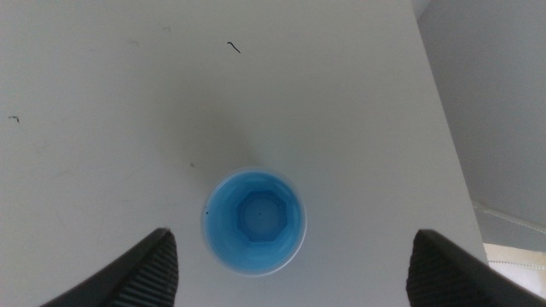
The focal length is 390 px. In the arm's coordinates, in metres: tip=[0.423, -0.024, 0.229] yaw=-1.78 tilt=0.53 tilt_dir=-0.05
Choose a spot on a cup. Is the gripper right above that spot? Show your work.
Cup: pixel (254, 219)
Where the gripper would land: (304, 231)
Gap right in the image: about -0.044 m
Gap up in the image: about 0.010 m
Image right, in the arm's axes = (cos(yaw), sin(yaw)) = (cos(-1.78), sin(-1.78)) = (-0.208, -0.978)
Image up, in the arm's axes = (-sin(yaw), cos(yaw)) = (0.978, -0.208)
Move = gap right * image right + gap up * image up = -0.044 * (-0.208, -0.978) + 0.010 * (0.978, -0.208) = (0.019, 0.041) m
Goal = tip + move = (0.423, -0.024) + (0.019, 0.041) = (0.442, 0.017) m
Length of the move = sqrt(0.019^2 + 0.041^2) = 0.045 m
Lined up (within 0.02 m)? 0.045 >= 0.02, so no
